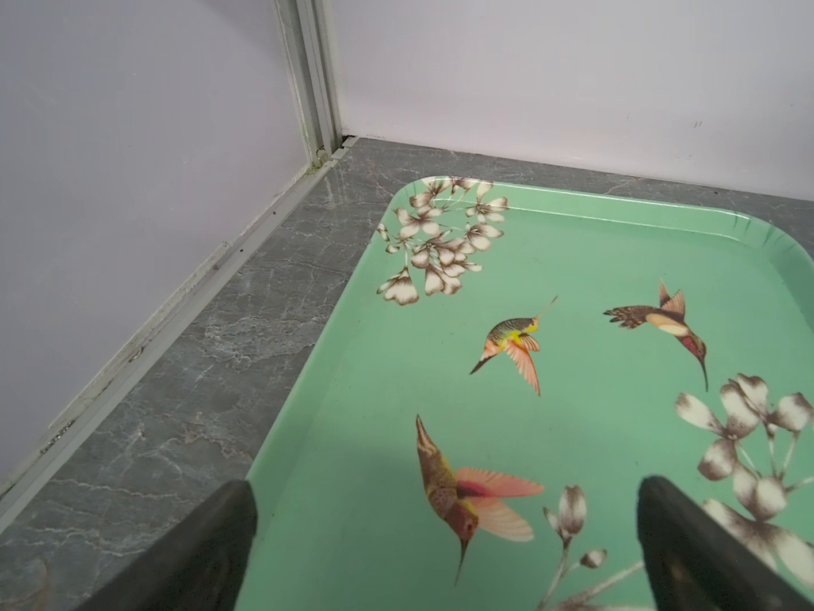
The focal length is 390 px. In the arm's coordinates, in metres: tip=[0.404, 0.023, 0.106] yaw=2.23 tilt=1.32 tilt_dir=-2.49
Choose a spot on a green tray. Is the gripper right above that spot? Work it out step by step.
Green tray: pixel (595, 254)
Where the gripper would land: (432, 603)
Error right in the picture ≈ 0.125 m
Error up in the picture ≈ 0.198 m
Picture right, in the arm's axes = (cos(yaw), sin(yaw)) = (cos(2.23), sin(2.23)) = (-0.612, 0.790)
Picture up, in the arm's axes = (-sin(yaw), cos(yaw)) = (-0.790, -0.612)
Move = error right · picture right + error up · picture up = 0.125 · (-0.612, 0.790) + 0.198 · (-0.790, -0.612) = (-0.233, -0.022) m
Goal = tip + move = (0.404, 0.023) + (-0.233, -0.022) = (0.171, 0.001) m
Length of the move = √((-0.233)² + (-0.022)²) = 0.234 m
Lined up (within 0.02 m)? 0.234 ≥ 0.02, so no
